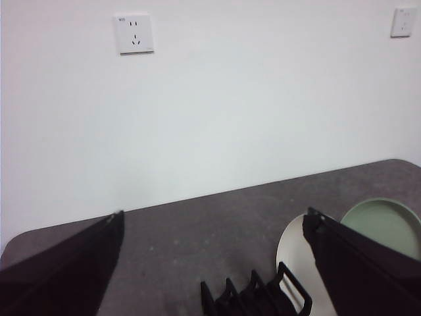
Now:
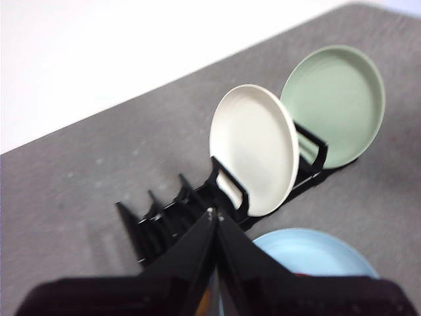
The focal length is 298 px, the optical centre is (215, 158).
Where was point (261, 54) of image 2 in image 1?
[317, 184]
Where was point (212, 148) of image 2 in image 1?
[279, 255]
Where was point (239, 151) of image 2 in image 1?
[303, 263]
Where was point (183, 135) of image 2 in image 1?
[248, 237]
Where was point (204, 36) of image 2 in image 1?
[274, 161]
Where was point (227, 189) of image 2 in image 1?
[288, 294]
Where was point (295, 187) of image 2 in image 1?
hidden
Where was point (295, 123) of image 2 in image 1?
hidden
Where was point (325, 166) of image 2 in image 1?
hidden
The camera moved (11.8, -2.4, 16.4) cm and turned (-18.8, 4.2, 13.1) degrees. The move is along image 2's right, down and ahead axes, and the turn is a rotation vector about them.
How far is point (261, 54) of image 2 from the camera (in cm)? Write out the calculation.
Match in image 1: (317, 184)
Lens distortion: small
With the camera's turn undone = (317, 184) rotated by (18.8, -4.2, -13.1) degrees = (288, 64)
Parallax in x = 288 - 261 = 27 px
Pixels from centre = 288 - 215 = 73 px
Depth = (focal length × move right - pixels from centre × move ahead) / parallax = (298 × 11.8 - 73 × 16.4) / 27 = (3516.4 - 1197.2) / 27 = 2319.2 / 27 = 85.9 cm
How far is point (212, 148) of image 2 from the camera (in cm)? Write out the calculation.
Match in image 1: (279, 255)
Lens distortion: small
With the camera's turn undone = (279, 255) rotated by (18.8, -4.2, -13.1) degrees = (263, 141)
Parallax in x = 263 - 212 = 51 px
Pixels from centre = 263 - 215 = 48 px
Depth = (focal length × move right - pixels from centre × move ahead) / parallax = (298 × 11.8 - 48 × 16.4) / 51 = (3516.4 - 787.2) / 51 = 2729.2 / 51 = 53.5 cm
